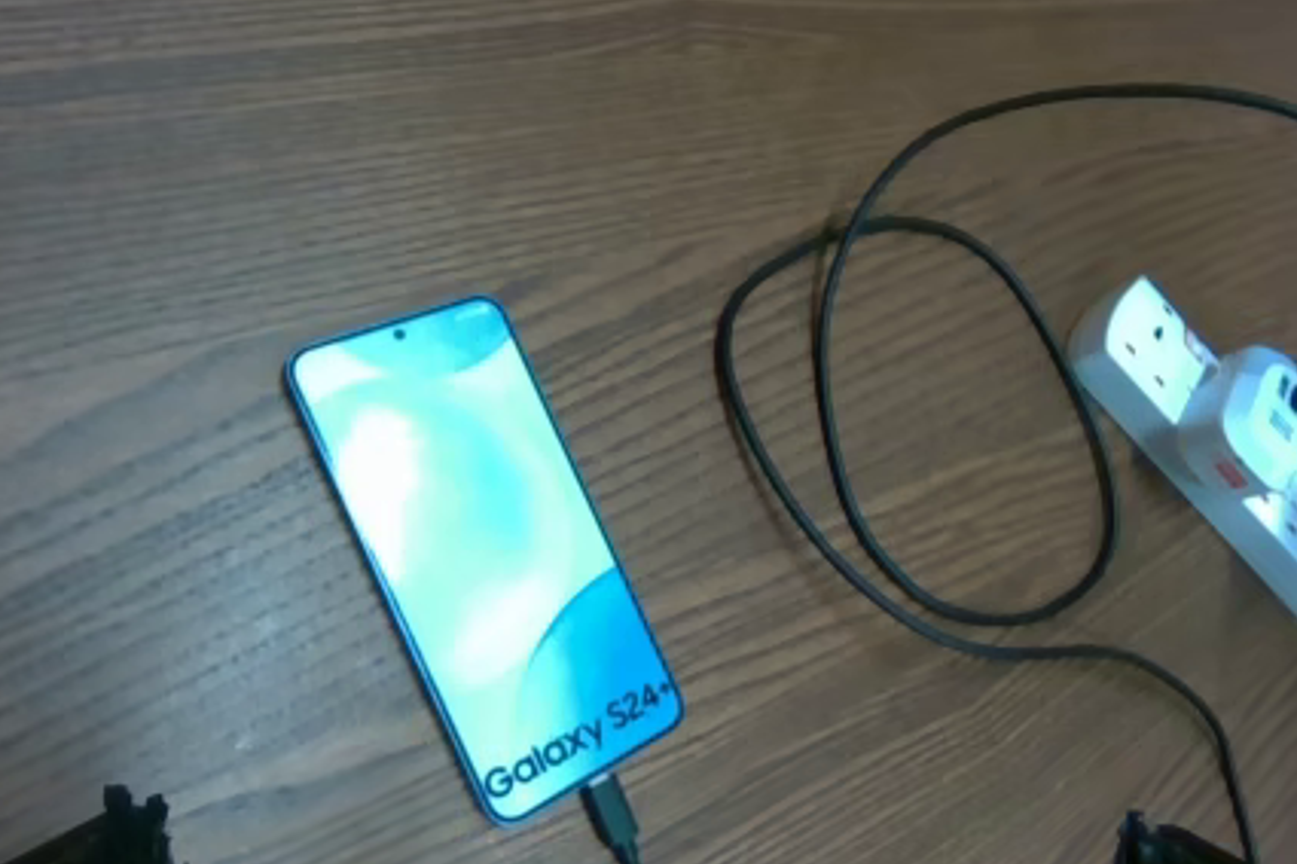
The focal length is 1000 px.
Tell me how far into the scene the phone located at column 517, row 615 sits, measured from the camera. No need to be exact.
~31 centimeters
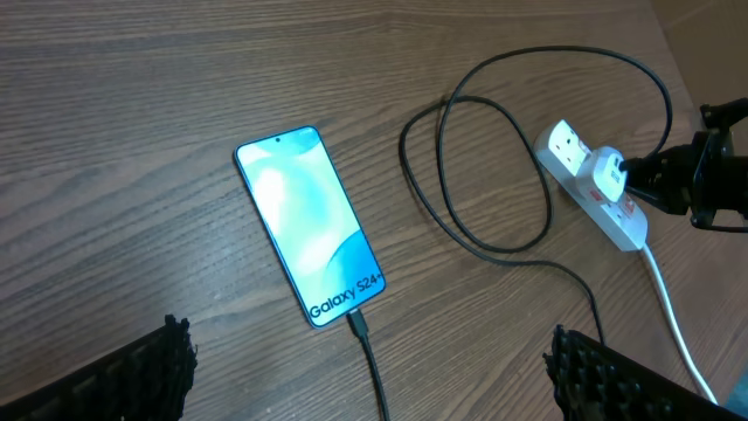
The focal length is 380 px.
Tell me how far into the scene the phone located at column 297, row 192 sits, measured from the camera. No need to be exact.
~31 centimeters
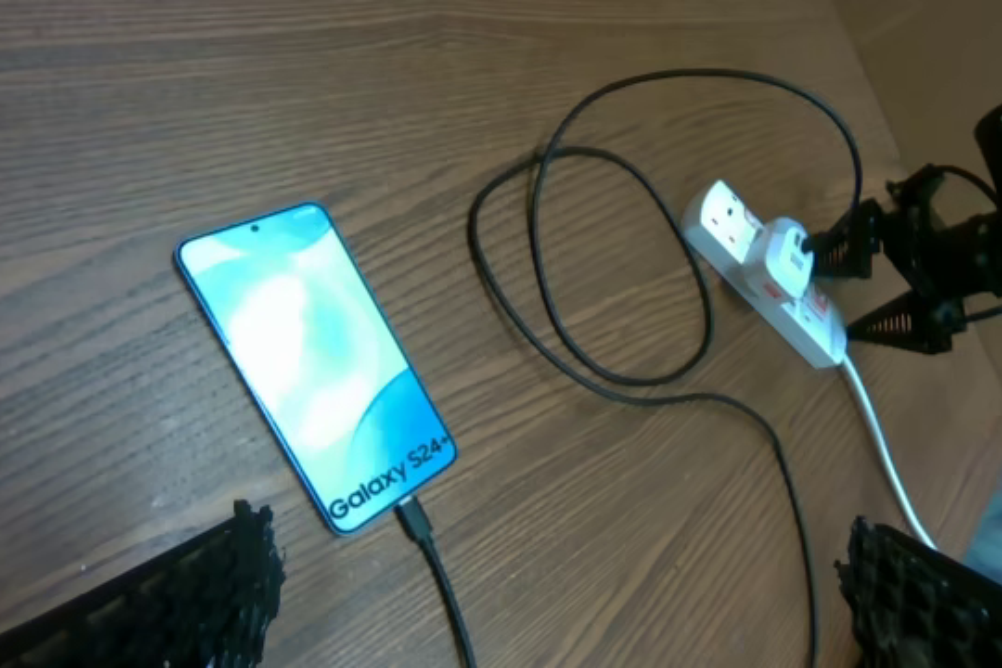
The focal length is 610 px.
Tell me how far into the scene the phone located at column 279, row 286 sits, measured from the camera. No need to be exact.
~29 centimeters
